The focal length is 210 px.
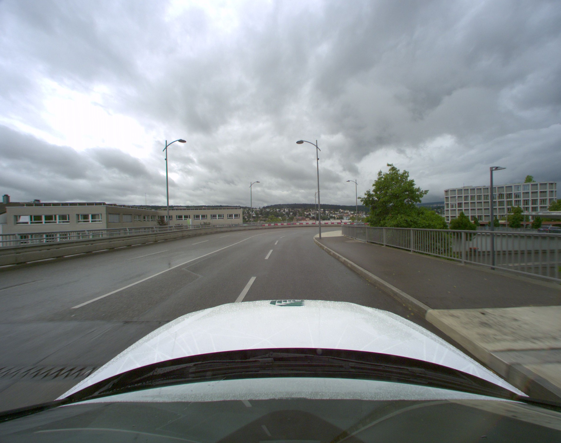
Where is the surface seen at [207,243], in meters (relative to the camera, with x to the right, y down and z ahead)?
(-5.75, 1.74, 15.60)

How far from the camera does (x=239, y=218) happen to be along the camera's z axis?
6766 centimetres

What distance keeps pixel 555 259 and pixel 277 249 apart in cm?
986

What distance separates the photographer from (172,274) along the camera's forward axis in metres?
6.30

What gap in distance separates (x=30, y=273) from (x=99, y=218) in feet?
130

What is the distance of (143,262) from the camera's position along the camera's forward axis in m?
8.31

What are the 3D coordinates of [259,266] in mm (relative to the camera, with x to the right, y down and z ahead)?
(-858, 1577, 7260)

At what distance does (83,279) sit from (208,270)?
3.41m

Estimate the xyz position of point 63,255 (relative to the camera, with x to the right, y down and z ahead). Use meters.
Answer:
(-9.97, 1.56, 9.50)

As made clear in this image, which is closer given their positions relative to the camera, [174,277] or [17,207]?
[174,277]

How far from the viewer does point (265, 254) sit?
10045mm

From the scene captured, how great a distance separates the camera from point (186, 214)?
209ft

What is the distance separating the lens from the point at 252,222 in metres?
37.9

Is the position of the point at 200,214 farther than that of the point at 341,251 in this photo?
Yes

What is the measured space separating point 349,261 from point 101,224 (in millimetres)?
46238

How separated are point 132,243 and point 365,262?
14.3m

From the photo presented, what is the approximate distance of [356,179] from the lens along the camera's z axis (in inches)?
1415

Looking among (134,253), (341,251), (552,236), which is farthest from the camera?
(134,253)

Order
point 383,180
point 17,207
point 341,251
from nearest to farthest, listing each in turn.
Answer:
point 341,251 → point 383,180 → point 17,207

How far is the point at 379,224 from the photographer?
13.6m

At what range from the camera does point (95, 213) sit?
37.3 m

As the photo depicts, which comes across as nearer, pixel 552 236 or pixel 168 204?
pixel 552 236

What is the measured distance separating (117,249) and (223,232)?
16.9 metres
